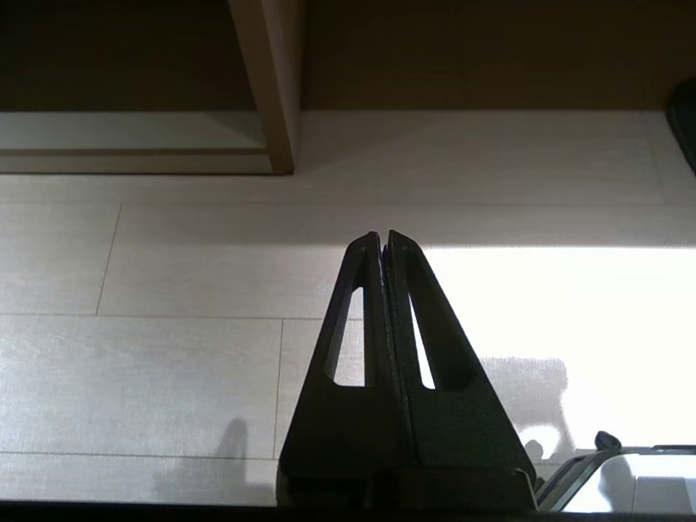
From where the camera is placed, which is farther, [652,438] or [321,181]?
[321,181]

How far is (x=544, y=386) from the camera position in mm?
662

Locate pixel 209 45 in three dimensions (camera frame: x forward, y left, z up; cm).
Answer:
(81.1, 23.9, 37.2)

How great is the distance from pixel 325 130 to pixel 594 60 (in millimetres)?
512

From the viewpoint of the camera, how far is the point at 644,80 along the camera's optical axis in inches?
33.54

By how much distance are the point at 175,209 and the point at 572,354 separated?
2.135 feet

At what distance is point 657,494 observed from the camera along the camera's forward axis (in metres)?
0.392

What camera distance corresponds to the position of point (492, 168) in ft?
2.599

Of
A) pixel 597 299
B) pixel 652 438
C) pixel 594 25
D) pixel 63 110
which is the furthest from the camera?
pixel 594 25

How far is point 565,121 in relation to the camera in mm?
824

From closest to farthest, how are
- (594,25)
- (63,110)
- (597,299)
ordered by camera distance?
(597,299)
(63,110)
(594,25)

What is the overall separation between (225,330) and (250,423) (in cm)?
14.0

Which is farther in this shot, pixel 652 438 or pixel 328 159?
pixel 328 159

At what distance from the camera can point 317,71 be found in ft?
2.868

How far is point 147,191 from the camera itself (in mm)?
788

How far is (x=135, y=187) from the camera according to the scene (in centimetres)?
79.1

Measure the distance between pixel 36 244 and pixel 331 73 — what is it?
1.919 feet

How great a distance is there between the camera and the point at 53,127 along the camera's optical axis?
74.9cm

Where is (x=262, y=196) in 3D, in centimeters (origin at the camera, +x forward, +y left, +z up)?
(78.2, 14.1, 10.7)

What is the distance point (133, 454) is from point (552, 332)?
0.615 metres

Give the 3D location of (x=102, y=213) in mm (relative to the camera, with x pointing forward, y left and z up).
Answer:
(774, 406, 79)

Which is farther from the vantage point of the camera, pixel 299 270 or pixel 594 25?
pixel 594 25

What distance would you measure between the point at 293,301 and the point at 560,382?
399mm
